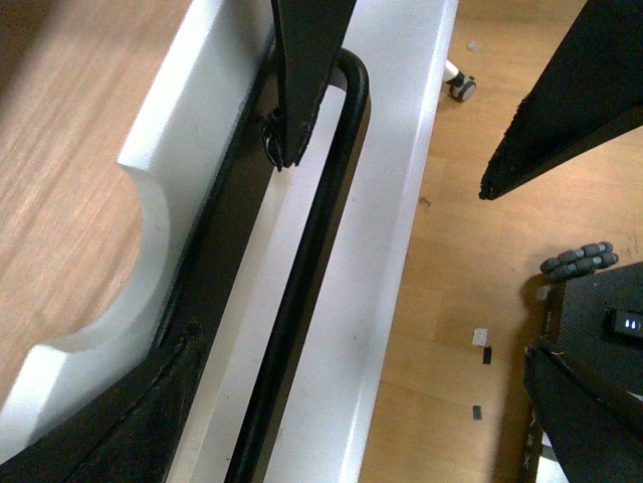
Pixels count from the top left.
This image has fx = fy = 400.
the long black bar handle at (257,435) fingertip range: 4 cm
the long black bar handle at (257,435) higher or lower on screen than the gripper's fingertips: lower
